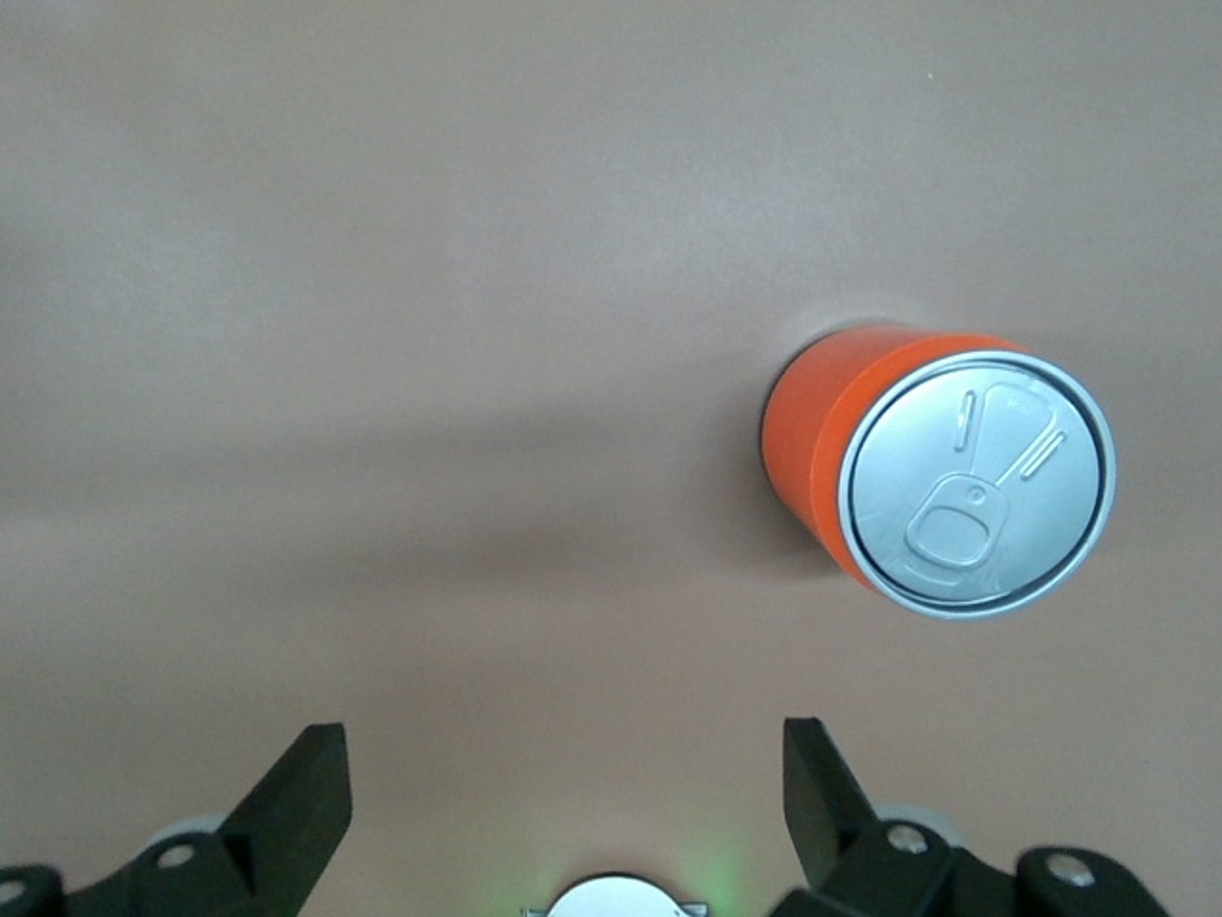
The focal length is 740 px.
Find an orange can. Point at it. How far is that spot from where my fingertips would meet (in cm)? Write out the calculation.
Where the fingertips would meet: pixel (567, 730), depth ~ 16.4 cm
Orange can: pixel (944, 459), depth ~ 46.8 cm
Forward = object depth - fingertip depth = 46.8 - 16.4 = 30.4 cm
Right of the fingertips ~ 21.9 cm
Down from the fingertips ~ -6.1 cm
Distance = sqrt(forward**2 + right**2 + down**2) = sqrt(30.4**2 + 21.9**2 + (-6.1)**2) = 38.0 cm
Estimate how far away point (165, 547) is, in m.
0.674
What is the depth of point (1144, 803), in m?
0.715
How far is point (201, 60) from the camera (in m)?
0.582
